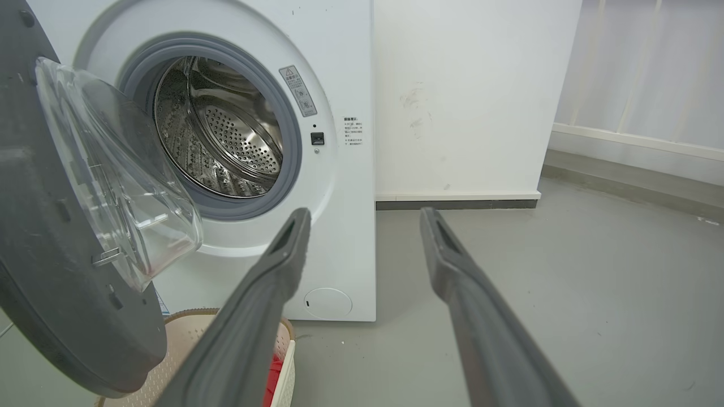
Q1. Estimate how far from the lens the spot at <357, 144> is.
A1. 47.1 centimeters

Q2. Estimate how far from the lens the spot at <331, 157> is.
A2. 50.3 centimeters

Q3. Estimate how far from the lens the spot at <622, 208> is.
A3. 113.3 centimeters

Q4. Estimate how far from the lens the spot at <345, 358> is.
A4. 63.8 centimeters

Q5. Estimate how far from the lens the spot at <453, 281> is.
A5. 8.3 centimeters

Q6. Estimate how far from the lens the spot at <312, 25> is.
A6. 39.6 centimeters

